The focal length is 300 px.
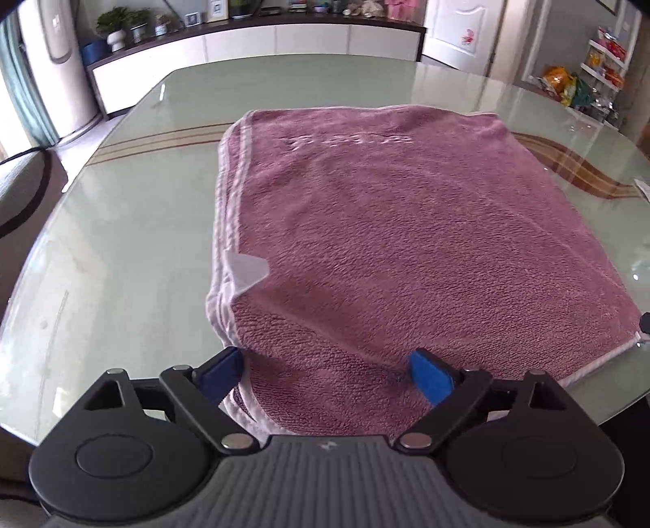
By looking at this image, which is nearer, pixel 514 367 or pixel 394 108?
pixel 514 367

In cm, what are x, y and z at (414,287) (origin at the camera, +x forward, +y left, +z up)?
(17.7, -5.0, -0.4)

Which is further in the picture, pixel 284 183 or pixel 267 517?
pixel 284 183

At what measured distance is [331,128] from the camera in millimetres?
284

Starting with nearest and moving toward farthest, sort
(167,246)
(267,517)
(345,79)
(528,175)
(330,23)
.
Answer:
(267,517)
(167,246)
(528,175)
(345,79)
(330,23)

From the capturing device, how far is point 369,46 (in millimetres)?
1179

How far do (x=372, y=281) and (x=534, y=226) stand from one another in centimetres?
15.2

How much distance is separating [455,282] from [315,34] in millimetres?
1520

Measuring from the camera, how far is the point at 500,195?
22.9cm

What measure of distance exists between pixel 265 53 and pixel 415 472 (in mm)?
1670

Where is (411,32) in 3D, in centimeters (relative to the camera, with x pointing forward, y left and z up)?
(109.3, -40.2, 121.0)

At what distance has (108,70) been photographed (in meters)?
1.093

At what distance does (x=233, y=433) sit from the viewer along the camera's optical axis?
61 millimetres

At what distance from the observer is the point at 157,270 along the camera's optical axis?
18.4cm

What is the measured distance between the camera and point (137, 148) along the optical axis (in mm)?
272

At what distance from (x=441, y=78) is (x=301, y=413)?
0.562 meters

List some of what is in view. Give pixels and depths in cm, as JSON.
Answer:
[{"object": "small white tag", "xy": [248, 272], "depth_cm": 17.3}, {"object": "slick tabletop", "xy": [121, 243], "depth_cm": 19.6}, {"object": "towel", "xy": [406, 243], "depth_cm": 19.5}]

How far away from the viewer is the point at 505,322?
0.537 ft
